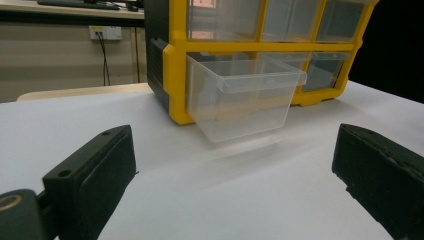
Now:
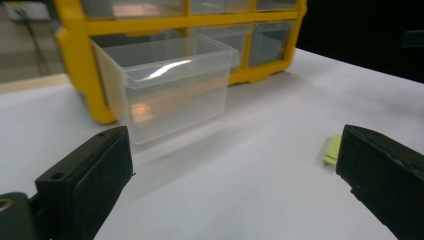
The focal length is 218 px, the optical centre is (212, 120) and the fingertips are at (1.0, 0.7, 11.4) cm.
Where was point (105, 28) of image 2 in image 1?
[198, 47]
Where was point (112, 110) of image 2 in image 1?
[190, 113]
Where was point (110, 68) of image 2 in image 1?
[198, 78]
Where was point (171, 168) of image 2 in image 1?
[238, 167]
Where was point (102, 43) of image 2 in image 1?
[196, 58]
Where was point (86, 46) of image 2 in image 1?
[183, 60]
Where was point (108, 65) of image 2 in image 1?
[198, 75]
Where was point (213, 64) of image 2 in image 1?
[284, 81]
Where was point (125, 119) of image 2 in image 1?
[206, 120]
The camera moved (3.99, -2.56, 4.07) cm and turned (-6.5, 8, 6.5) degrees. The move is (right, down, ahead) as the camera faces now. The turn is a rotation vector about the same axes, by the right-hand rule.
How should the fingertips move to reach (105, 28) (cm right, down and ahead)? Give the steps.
Same point in image 1: (198, 47)
Lens distortion: small
Without the rotation = (198, 47) rotated by (6.5, -8, -6.5) degrees = (155, 20)
Shift in x = 155 - 105 = 50 px
Pixels from centre = 155 - 212 = -57 px
Depth = (focal length · move right - pixels from centre · move ahead) / shift = (218 · 3.99 - (-57) · 4.07) / 50 = (869.82 - (-231.99)) / 50 = 1101.81 / 50 = 22.0 cm
Right of the camera ≈ -10.9 cm
Down from the camera ≈ -9.4 cm
Offset = (right, down, depth) - fingertips = (-10.9, -9.4, 22.0) - (1.0, 0.7, 11.4) = (-11.9, -10.1, 10.6) cm
Is that point where the fingertips would close? no
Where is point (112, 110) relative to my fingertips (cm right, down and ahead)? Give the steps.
Same point in image 1: (190, 113)
Lens distortion: small
Without the rotation = (190, 113) rotated by (6.5, -8, -6.5) degrees = (156, 92)
Shift in x = 156 - 112 = 44 px
Pixels from centre = 156 - 212 = -56 px
Depth = (focal length · move right - pixels from centre · move ahead) / shift = (218 · 3.99 - (-56) · 4.07) / 44 = (869.82 - (-227.92)) / 44 = 1097.74 / 44 = 24.9 cm
Right of the camera = (x - centre x) · depth / focal length = (112 - 212) · 24.9 / 218 = -11.4 cm
Down from the camera = (y - centre y) · depth / focal length = (110 - 120) · 24.9 / 218 = -1.1 cm
Offset = (right, down, depth) - fingertips = (-11.4, -1.1, 24.9) - (1.0, 0.7, 11.4) = (-12.4, -1.8, 13.5) cm
Is that point where the fingertips would close? no
